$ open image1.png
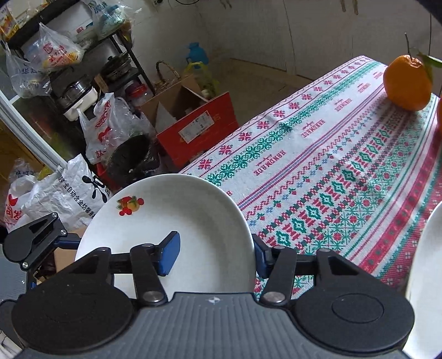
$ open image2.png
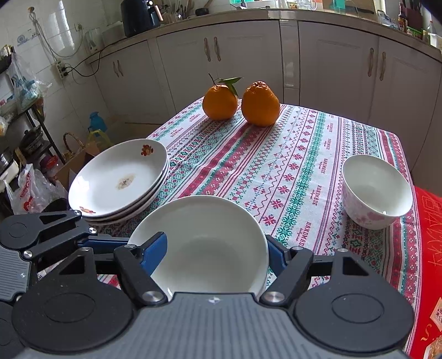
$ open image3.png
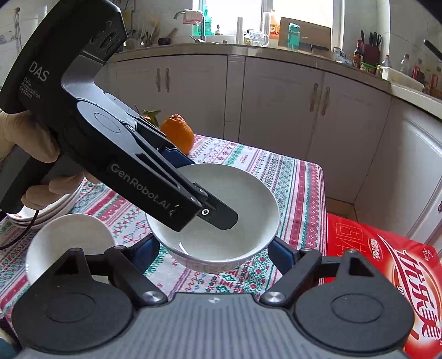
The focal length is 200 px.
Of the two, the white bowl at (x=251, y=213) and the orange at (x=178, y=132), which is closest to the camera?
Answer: white bowl
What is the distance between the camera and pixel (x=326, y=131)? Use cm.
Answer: 88.6
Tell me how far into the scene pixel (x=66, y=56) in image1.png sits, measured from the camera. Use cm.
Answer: 67.4
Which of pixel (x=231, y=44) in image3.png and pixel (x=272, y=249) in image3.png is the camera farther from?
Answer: pixel (x=231, y=44) in image3.png
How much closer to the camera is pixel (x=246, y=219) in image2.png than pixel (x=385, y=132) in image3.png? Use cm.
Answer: 58.5
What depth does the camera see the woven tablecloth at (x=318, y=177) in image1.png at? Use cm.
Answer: 18.1
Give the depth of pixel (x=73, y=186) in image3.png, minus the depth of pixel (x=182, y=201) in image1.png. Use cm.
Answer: -5.1
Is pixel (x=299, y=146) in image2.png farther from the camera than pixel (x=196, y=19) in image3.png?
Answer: no
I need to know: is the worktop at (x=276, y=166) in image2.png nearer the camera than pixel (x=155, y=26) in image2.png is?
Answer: yes
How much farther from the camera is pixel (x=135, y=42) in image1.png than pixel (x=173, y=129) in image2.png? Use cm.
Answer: 69.7
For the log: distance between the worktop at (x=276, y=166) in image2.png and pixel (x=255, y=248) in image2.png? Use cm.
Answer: 22.0
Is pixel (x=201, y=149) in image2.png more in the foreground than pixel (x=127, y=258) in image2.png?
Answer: no
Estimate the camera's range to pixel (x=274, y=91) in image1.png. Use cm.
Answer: 116.2
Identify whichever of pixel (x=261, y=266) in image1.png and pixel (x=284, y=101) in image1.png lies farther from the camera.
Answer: pixel (x=284, y=101) in image1.png
